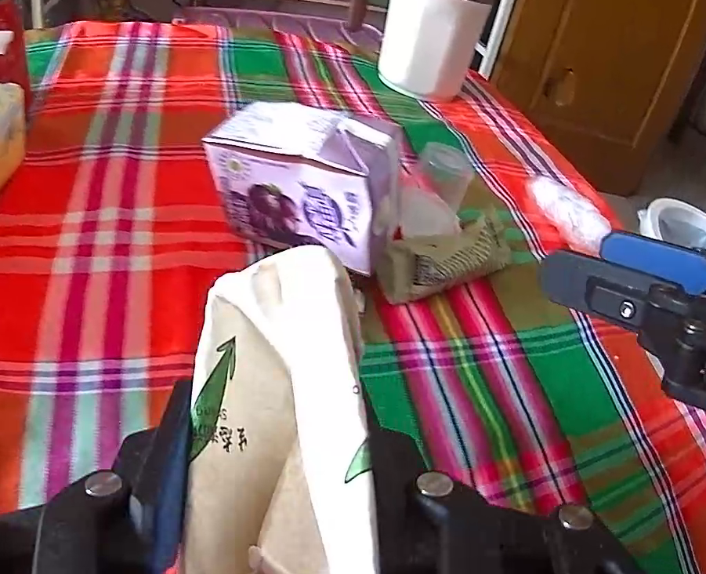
Prompt: The bench near (85,215) closer than 8.2 cm to the lens? Return JSON.
Response: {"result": false}

Prompt: Are the camera and the spot at (414,476) separated by more than 6 cm? Return JSON.
Response: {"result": true}

Prompt: camera to the spot at (276,395) distance pls
Use cm. Return JSON.
Response: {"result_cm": 9.9}

Prompt: Does the spot at (545,374) sit beyond the 8 cm mark from the camera? Return JSON.
Response: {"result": true}

Prompt: depth of the spot at (282,19)
Use cm. Return JSON.
Response: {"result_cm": 103.6}

Prompt: For this image, determine the depth of the spot at (482,283). Use cm. Return JSON.
Response: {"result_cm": 23.5}

